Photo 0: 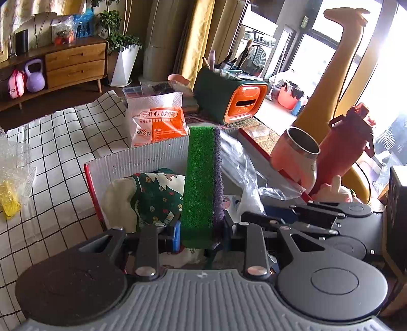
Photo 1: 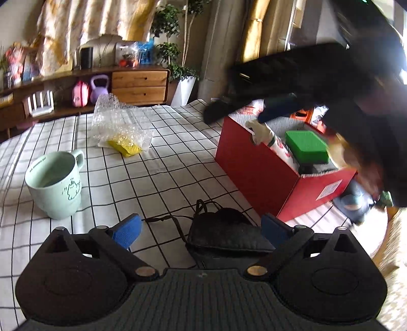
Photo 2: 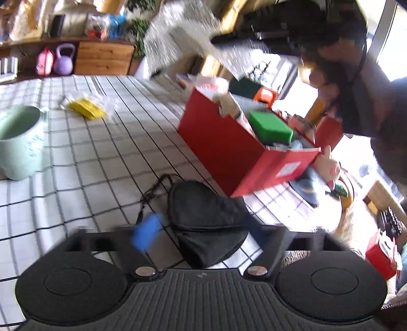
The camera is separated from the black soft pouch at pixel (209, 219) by 24.1 centimeters.
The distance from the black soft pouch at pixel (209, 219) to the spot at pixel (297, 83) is 325.7 centimeters.
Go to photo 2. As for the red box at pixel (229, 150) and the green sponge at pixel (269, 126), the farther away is the green sponge.
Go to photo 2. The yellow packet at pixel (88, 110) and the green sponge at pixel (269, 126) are 36.9 centimeters apart.
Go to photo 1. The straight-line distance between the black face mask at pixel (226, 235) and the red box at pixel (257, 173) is 12.7 centimeters.
